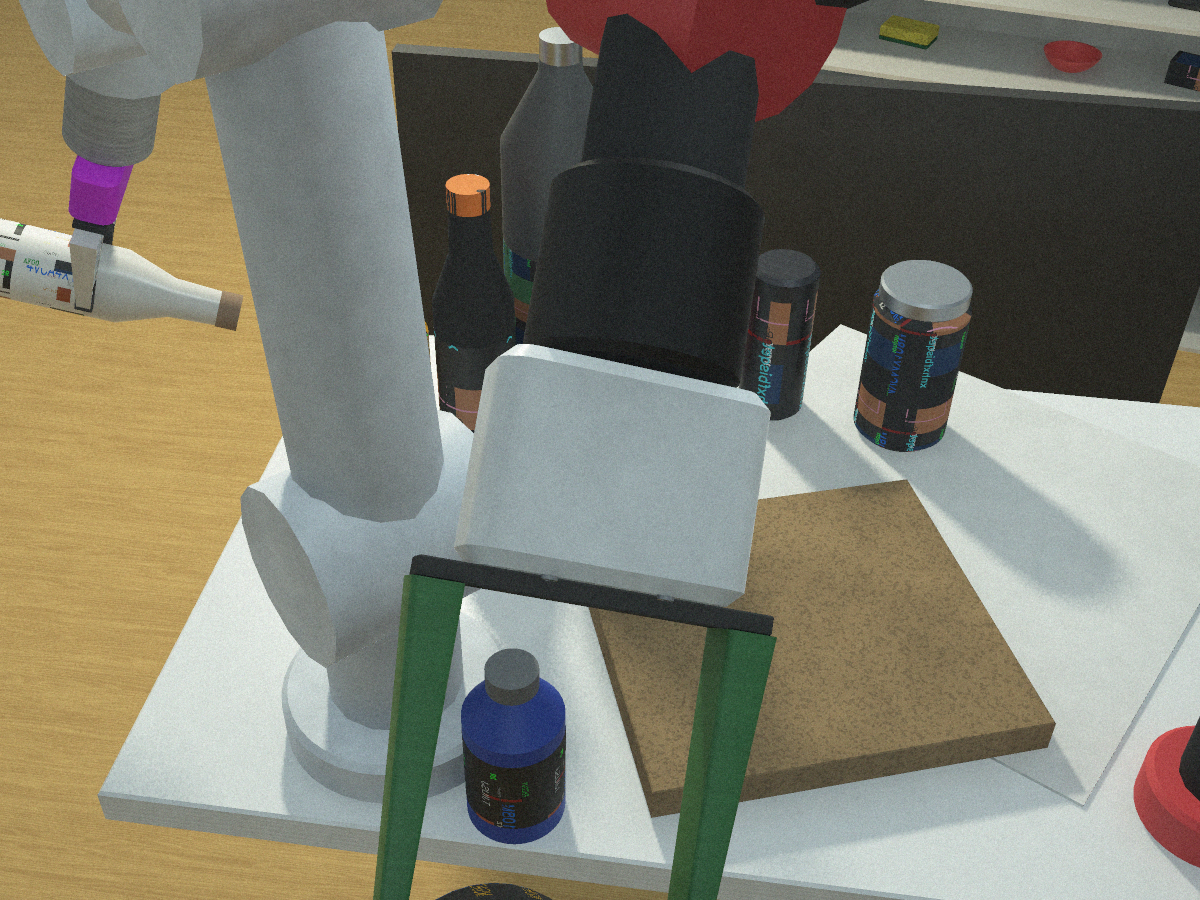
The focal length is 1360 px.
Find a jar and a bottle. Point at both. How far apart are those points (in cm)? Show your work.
Jar: at (912, 355), depth ≈ 101.5 cm
Bottle: at (469, 301), depth ≈ 96.4 cm
Gap in the image plane ≈ 32.7 cm
Depth gap = 101.5 - 96.4 = 5.1 cm
Straight-line distance = √(gap in the image plane² + depth gap²) = √(32.7² + 5.1²) = 33.1 cm
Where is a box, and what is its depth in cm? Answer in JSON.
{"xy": [842, 658], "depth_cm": 87.5}
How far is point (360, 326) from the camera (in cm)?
65.3
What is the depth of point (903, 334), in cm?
100.8
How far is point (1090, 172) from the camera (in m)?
1.307
